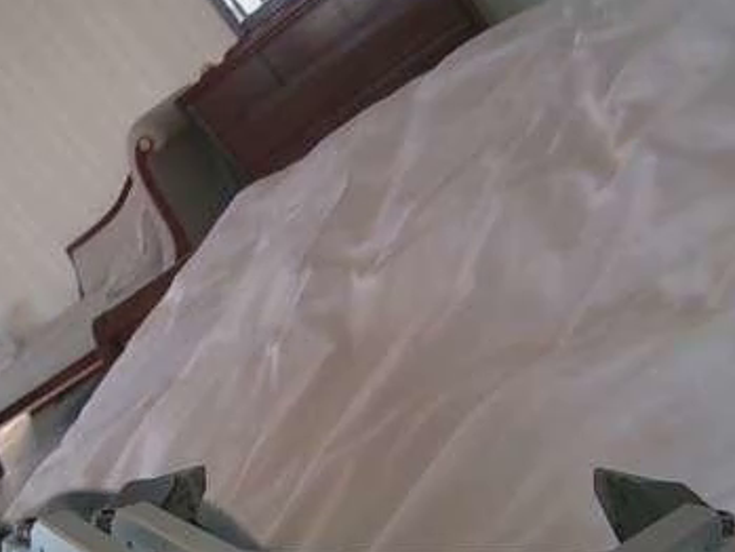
[INFO] the surface at (340, 249) range from camera (cm): 100.5
[INFO] the surface at (331, 355) distance from viewpoint (cm): 76.9
[INFO] deeper of the surface at (392, 85) and the surface at (378, 220): surface at (392, 85)
[INFO] the surface at (165, 144) camera distance (cm): 321.2
[INFO] the surface at (514, 283) z-depth (cm): 65.5
[INFO] real distance the surface at (331, 355) to the surface at (514, 283) (cm): 20.0
[INFO] depth reading for the surface at (230, 125) (cm): 332.3
